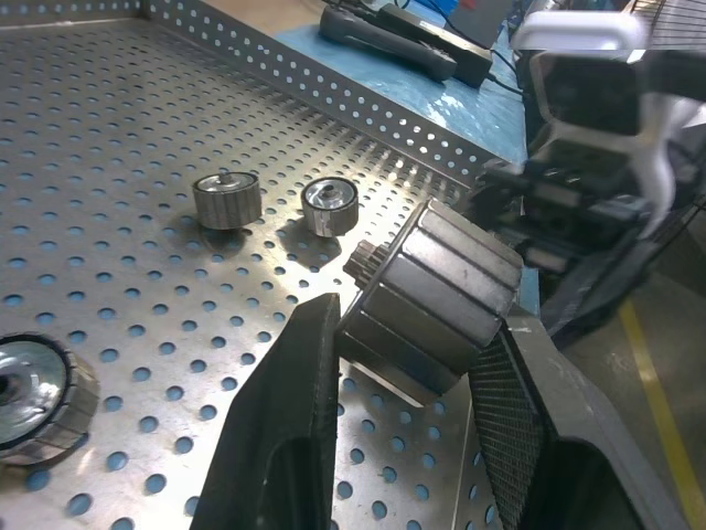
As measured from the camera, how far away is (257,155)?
0.305m

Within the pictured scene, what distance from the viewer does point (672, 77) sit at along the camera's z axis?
14.5 centimetres

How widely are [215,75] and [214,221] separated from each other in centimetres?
21.9

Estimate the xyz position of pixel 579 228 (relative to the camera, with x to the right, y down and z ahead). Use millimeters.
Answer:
(96, -17, 183)

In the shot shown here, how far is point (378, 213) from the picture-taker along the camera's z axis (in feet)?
1.005

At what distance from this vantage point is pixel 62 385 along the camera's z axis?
12.2cm

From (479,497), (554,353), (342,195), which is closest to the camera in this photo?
(554,353)

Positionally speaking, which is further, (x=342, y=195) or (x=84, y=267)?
(x=342, y=195)

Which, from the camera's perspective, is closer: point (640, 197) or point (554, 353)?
point (554, 353)

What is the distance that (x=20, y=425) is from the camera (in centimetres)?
11.7

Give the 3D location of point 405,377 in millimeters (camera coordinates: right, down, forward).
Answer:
(10, 20, 81)

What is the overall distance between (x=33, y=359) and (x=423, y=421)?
0.145 m

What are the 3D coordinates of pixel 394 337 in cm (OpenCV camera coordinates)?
(0.8, 1.3, 8.0)

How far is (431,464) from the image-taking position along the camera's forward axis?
17.7 cm

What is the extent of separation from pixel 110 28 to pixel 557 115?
0.384 m

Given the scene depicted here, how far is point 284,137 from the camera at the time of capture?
33.6 centimetres

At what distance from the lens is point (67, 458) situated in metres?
0.133

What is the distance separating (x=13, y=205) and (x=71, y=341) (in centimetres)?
8.6

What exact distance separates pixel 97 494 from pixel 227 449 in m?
0.102

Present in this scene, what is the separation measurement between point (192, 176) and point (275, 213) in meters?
0.054

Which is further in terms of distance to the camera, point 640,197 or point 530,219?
point 530,219

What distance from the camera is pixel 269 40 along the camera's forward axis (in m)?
0.391

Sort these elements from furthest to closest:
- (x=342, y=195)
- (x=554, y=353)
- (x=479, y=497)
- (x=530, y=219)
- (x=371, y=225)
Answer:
(x=371, y=225) → (x=342, y=195) → (x=530, y=219) → (x=479, y=497) → (x=554, y=353)
